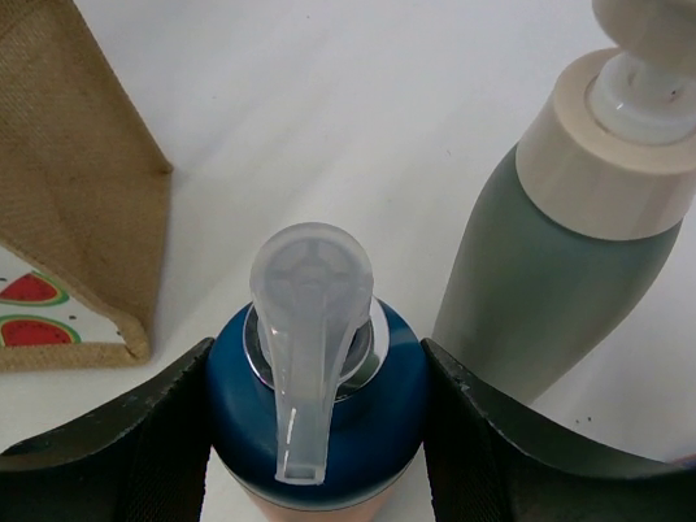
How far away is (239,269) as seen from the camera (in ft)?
0.962

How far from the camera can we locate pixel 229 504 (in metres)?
0.232

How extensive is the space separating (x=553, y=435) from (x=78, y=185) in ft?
0.787

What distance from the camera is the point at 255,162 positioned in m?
0.333

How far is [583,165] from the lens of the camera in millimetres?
121

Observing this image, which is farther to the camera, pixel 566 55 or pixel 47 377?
pixel 566 55

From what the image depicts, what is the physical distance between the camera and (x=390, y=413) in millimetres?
111

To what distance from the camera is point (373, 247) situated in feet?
0.978

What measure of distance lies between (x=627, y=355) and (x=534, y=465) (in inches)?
9.10

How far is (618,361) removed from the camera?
26.0 centimetres

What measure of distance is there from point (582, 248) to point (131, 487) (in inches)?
4.67

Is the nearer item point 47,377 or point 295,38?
point 47,377

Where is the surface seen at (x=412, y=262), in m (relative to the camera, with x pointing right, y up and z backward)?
(0.036, -0.001, -0.292)

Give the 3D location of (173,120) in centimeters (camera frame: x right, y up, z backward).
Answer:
(-12.2, 9.8, -35.5)

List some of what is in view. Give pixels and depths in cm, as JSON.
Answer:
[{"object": "orange pump bottle", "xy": [313, 414], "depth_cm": 9.0}]

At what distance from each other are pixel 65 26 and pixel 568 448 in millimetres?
254

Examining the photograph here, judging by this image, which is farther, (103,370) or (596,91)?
(103,370)

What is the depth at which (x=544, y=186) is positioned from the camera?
0.134 meters
